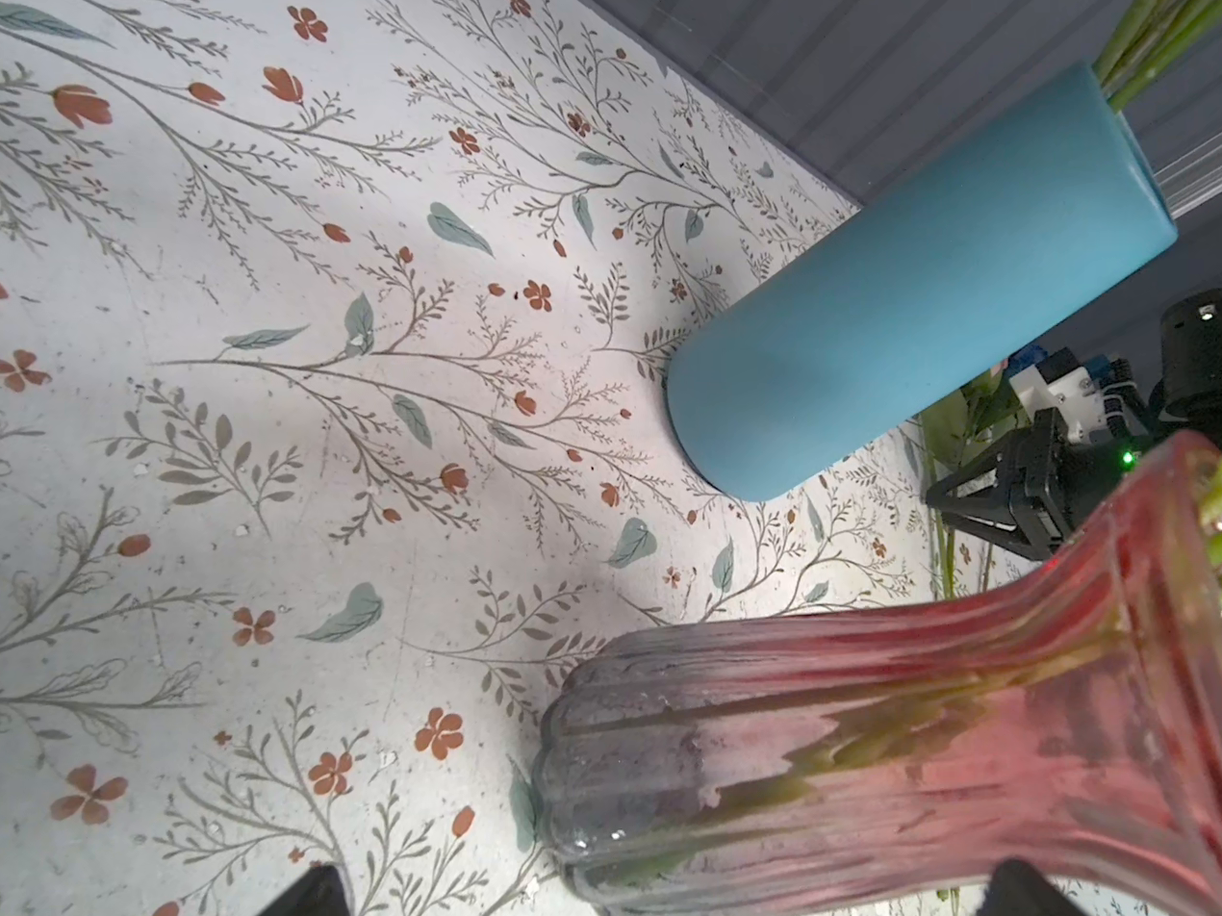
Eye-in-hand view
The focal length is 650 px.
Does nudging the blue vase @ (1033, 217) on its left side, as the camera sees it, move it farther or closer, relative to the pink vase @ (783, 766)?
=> Farther
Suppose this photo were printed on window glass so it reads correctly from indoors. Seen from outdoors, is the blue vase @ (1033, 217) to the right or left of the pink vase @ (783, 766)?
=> Left
